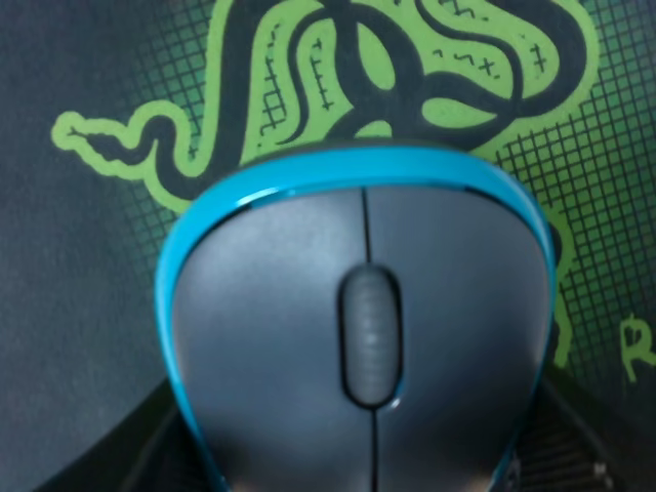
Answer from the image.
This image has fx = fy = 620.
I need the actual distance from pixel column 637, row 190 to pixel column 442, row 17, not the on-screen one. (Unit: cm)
7.1 centimeters
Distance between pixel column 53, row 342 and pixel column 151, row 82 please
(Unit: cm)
7.4 centimeters
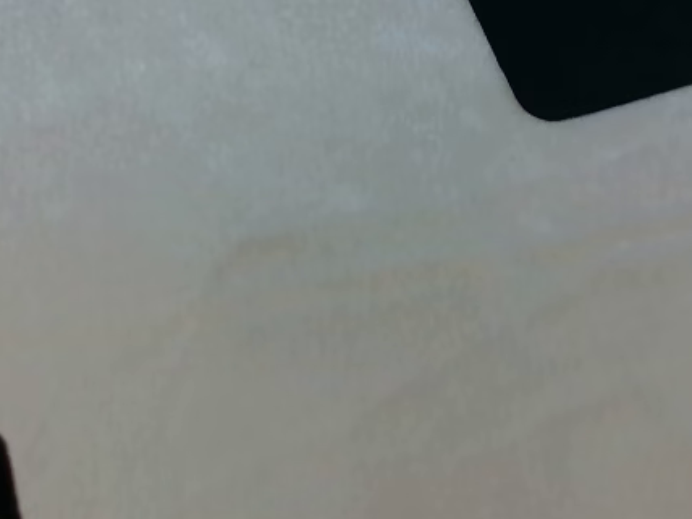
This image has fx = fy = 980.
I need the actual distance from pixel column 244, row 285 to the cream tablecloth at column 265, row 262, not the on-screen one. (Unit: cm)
1.3 centimeters
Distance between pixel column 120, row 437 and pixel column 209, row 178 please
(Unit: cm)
11.9 centimeters
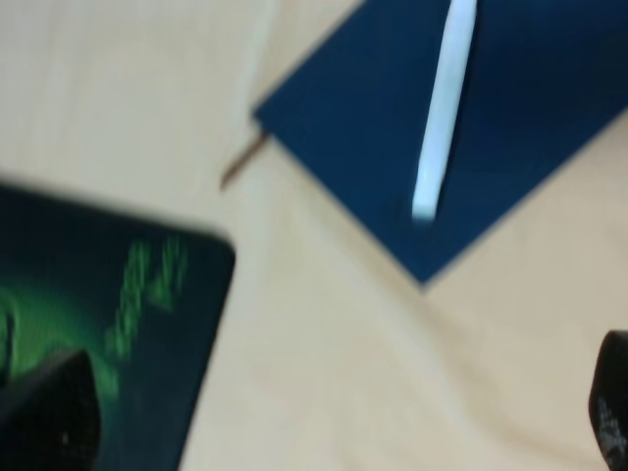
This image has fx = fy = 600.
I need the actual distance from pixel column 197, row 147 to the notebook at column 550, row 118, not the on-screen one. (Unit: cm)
21.7 centimeters
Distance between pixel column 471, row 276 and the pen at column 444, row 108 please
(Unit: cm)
10.3 centimeters
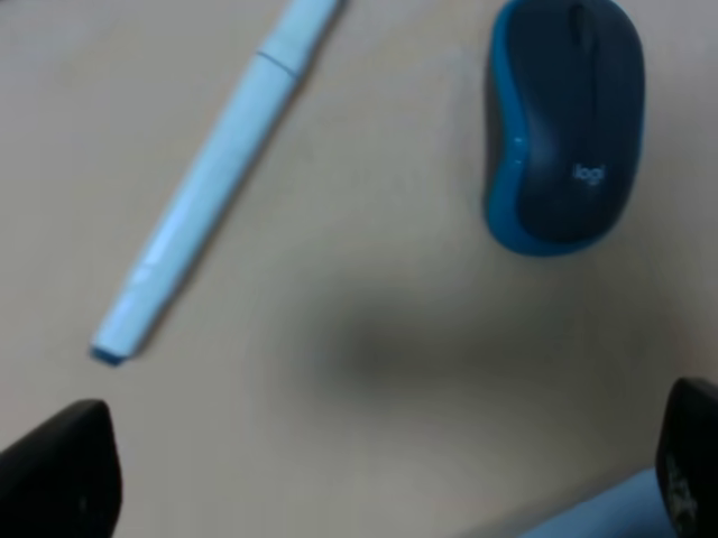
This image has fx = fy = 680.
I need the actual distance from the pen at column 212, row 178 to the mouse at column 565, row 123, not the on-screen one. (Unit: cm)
12.5 centimeters
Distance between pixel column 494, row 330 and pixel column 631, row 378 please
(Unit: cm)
6.8 centimeters
